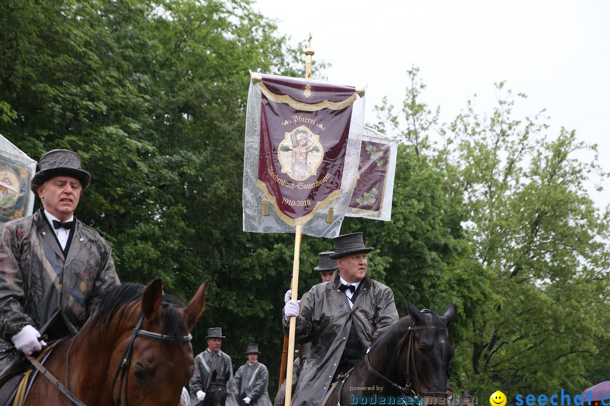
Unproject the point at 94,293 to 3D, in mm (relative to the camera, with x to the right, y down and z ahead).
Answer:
(-1381, 592, 5083)

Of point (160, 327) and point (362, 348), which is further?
point (362, 348)

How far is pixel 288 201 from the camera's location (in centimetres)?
886

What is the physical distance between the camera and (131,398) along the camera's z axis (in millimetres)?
3978

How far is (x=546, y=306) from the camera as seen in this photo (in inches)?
1398

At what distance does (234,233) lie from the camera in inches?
1064

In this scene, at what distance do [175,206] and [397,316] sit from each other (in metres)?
18.0

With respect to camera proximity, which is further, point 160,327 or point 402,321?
point 402,321

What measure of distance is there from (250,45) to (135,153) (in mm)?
12145

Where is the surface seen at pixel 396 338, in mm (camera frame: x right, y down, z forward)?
(771, 1140, 6522)

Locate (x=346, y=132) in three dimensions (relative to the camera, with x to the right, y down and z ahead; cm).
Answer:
(49, -82, 901)

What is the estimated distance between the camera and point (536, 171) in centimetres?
3899

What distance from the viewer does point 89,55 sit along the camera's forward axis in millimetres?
20999

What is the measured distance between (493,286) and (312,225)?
1128 inches

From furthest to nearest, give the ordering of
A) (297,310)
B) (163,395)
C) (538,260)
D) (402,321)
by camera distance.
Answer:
(538,260) → (297,310) → (402,321) → (163,395)

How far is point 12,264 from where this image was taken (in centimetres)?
477

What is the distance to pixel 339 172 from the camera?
8.98 metres

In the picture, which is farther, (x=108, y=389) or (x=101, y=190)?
(x=101, y=190)

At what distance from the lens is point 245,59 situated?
103 ft

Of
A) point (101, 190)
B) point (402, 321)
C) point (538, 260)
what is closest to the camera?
point (402, 321)

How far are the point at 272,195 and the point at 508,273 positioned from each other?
3012 centimetres

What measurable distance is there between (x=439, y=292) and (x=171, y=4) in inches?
589

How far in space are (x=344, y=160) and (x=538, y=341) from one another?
29.7 meters
